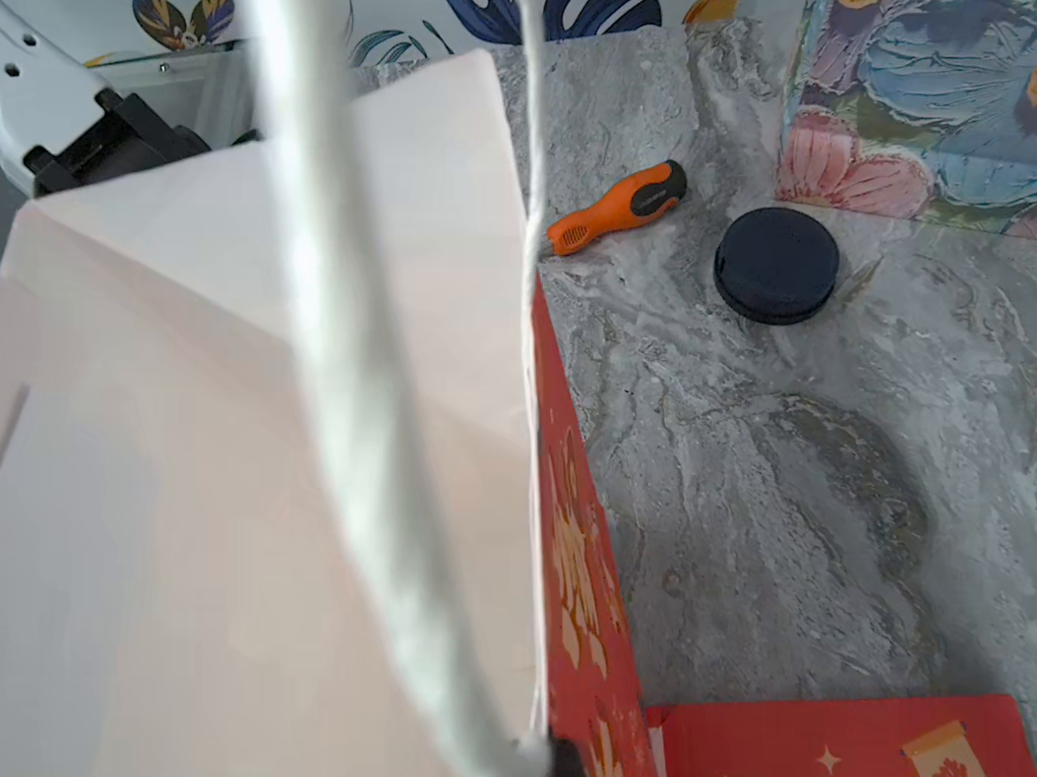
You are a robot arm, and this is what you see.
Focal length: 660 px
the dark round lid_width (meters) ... 0.079
